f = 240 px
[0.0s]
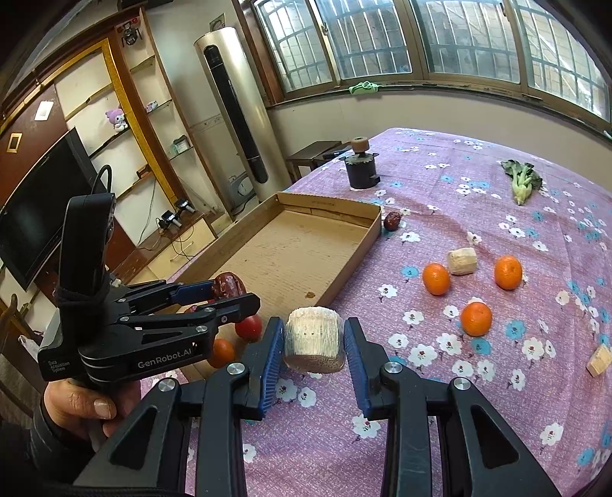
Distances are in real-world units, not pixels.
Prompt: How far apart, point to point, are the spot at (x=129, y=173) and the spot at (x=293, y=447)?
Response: 2.16 meters

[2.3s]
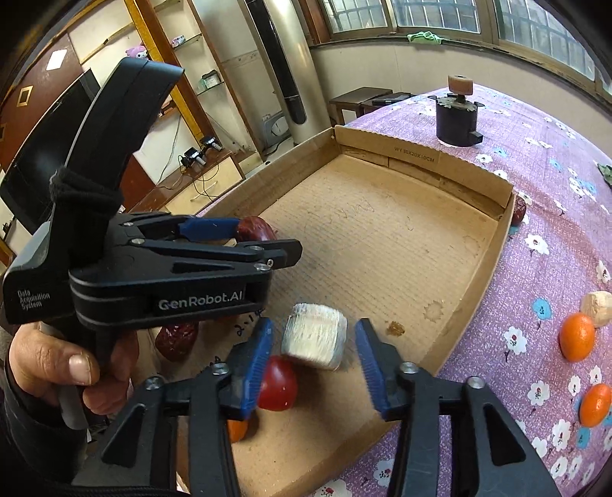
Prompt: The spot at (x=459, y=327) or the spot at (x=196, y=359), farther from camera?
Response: the spot at (x=196, y=359)

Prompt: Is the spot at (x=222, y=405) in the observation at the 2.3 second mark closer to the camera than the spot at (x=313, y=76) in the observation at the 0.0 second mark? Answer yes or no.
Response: yes

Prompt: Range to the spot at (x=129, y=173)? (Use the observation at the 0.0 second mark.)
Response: 1.41 meters

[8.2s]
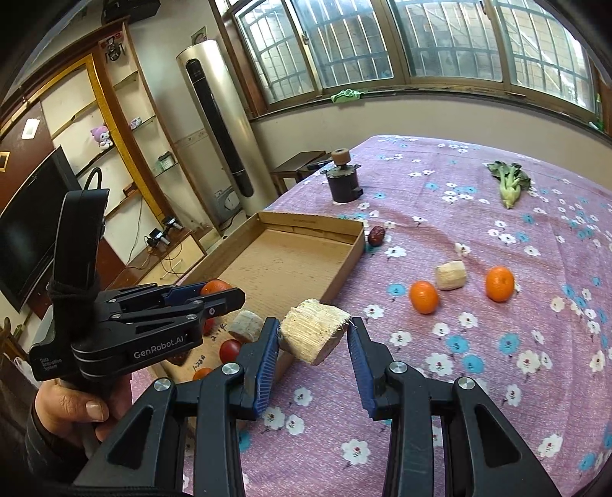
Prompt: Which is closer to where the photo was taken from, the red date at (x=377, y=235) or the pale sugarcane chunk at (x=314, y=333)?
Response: the pale sugarcane chunk

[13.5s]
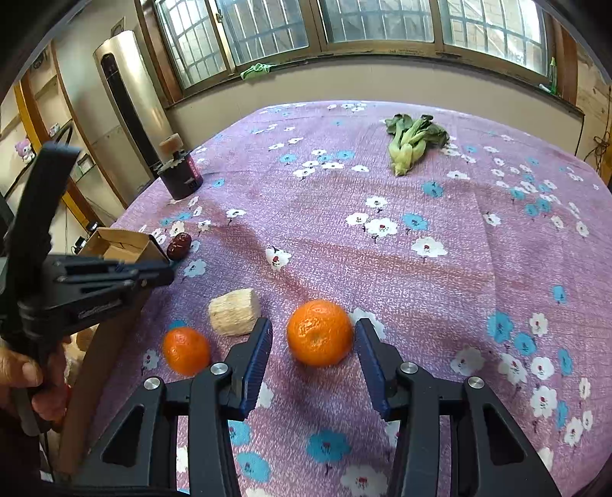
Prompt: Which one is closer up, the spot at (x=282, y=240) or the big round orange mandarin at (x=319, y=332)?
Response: the big round orange mandarin at (x=319, y=332)

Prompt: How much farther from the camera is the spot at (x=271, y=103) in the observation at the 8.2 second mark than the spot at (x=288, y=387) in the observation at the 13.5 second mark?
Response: 1.60 meters

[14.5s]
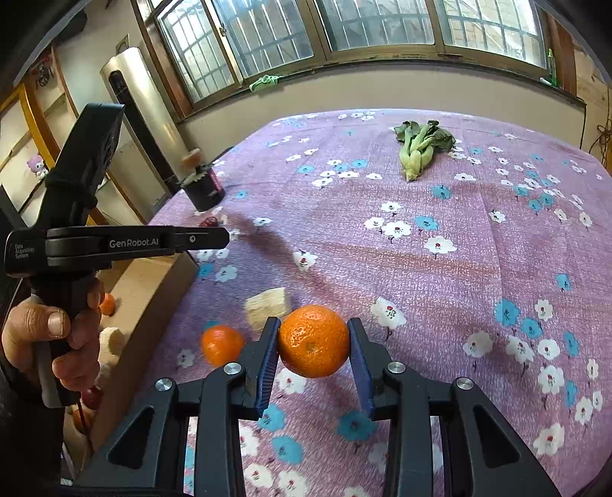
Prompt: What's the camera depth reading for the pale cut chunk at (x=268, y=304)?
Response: 0.16 meters

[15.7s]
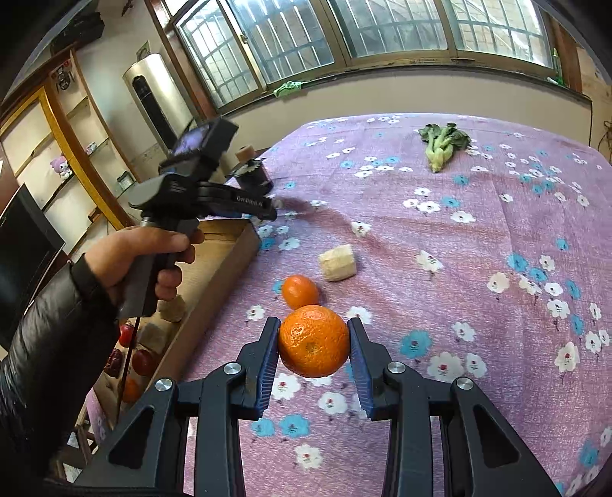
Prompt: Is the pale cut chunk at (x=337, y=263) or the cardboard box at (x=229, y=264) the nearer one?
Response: the pale cut chunk

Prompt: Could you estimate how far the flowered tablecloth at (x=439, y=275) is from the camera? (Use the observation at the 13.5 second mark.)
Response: 0.15 meters

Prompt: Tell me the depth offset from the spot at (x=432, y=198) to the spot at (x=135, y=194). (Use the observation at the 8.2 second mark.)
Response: 1.15 meters

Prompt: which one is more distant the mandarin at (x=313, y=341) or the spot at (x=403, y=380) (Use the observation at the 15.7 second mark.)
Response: the mandarin at (x=313, y=341)

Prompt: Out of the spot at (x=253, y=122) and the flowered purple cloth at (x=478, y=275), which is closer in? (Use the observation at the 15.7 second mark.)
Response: the flowered purple cloth at (x=478, y=275)

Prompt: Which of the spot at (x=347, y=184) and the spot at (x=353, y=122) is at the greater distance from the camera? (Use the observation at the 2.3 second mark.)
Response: the spot at (x=353, y=122)

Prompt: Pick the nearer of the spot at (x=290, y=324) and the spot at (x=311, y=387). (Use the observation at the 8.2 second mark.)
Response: the spot at (x=290, y=324)

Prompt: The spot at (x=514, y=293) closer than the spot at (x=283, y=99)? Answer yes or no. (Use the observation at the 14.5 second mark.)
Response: yes

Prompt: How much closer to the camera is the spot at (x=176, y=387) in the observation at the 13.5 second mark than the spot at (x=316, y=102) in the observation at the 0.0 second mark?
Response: 1.41 meters

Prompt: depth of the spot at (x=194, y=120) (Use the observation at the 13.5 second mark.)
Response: 1.44 meters

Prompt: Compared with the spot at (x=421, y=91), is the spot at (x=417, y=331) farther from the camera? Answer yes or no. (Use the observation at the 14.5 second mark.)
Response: no

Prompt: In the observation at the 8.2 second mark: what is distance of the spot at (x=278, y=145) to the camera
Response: 1.88 meters

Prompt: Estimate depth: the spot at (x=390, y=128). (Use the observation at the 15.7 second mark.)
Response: 0.44 meters

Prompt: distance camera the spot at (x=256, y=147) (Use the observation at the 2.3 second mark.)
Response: 1.81 meters

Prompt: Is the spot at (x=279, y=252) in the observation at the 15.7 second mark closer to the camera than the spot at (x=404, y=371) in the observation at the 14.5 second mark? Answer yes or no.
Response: no

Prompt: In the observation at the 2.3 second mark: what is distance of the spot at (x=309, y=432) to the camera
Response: 0.11 meters

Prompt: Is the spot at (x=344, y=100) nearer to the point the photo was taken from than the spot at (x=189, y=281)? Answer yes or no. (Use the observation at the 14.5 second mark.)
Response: no

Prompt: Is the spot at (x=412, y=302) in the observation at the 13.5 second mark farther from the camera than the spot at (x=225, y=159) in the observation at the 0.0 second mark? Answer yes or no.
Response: no

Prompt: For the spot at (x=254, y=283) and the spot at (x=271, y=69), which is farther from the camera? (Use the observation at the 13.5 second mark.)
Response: the spot at (x=271, y=69)

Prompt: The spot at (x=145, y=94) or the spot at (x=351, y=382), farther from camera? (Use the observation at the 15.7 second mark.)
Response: the spot at (x=145, y=94)

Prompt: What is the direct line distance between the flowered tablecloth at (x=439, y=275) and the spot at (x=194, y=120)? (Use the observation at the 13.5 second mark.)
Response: 2.01 meters

